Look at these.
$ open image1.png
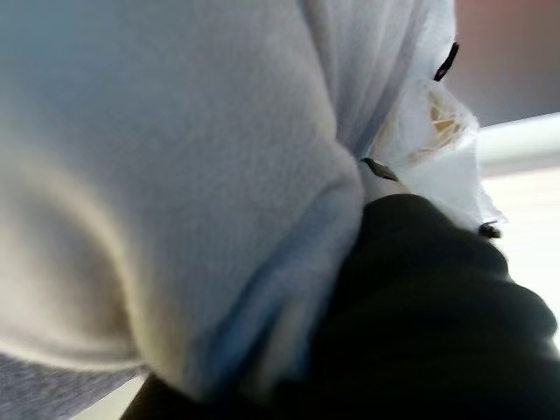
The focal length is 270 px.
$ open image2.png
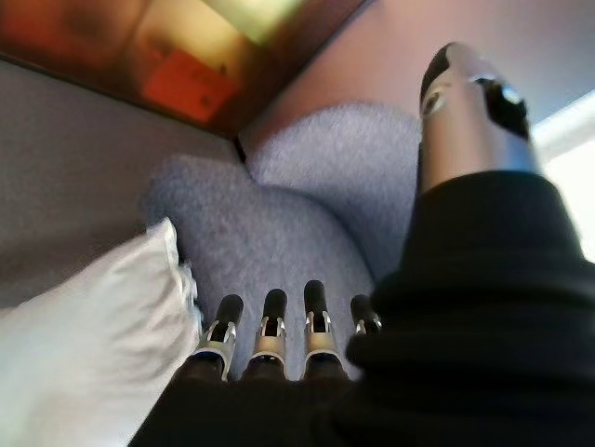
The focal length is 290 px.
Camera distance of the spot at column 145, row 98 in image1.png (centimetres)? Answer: 4.6 cm
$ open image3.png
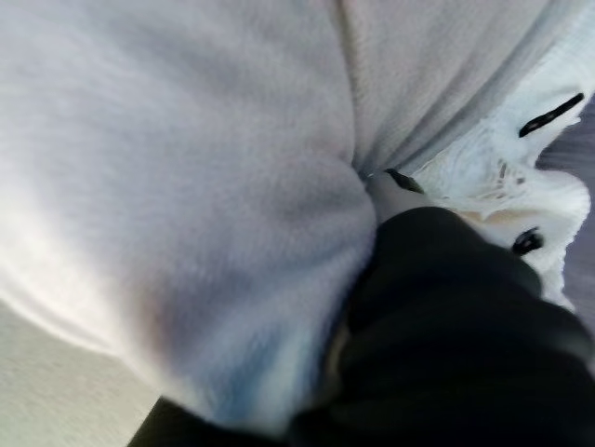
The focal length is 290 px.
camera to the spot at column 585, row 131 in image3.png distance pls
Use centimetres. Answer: 13.7 cm
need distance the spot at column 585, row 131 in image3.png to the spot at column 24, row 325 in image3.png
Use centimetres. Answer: 52.5 cm
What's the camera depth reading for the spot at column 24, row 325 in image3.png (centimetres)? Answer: 33.5 cm
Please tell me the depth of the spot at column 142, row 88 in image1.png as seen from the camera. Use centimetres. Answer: 4.6 cm
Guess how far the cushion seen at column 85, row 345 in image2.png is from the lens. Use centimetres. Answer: 36.8 cm
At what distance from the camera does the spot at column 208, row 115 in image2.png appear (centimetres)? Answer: 124.2 cm
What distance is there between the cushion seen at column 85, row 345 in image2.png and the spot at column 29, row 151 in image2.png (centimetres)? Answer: 60.9 cm
